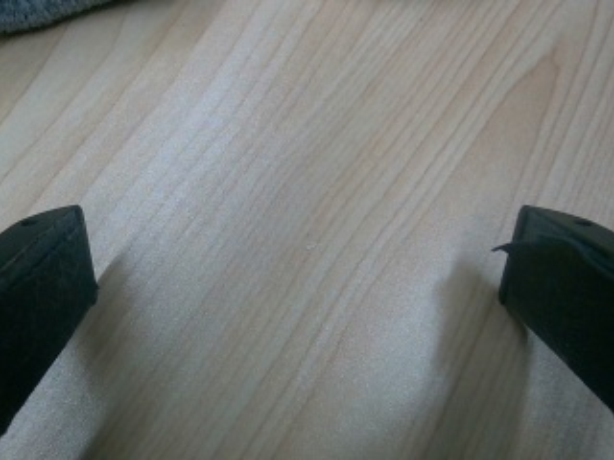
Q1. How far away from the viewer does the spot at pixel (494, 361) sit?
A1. 9.5 centimeters.

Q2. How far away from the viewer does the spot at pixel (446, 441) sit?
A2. 8.7 centimeters.

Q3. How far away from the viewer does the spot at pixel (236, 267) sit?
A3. 9.7 centimeters.

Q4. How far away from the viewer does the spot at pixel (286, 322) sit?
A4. 9.4 centimeters.

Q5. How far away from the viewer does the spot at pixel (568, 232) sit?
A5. 7.4 centimeters.

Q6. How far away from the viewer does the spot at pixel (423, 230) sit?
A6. 10.5 centimeters.

